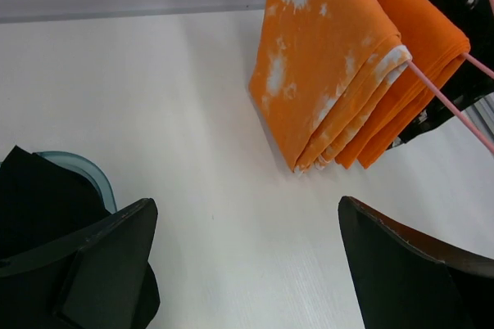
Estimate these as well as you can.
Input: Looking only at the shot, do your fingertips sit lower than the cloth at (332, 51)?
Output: Yes.
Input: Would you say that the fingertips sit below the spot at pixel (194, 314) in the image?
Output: No.
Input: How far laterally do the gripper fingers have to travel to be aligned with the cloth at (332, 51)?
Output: From here, 10.2 cm right.
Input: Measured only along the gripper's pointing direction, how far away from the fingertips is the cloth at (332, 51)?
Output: About 26.9 cm along the axis.
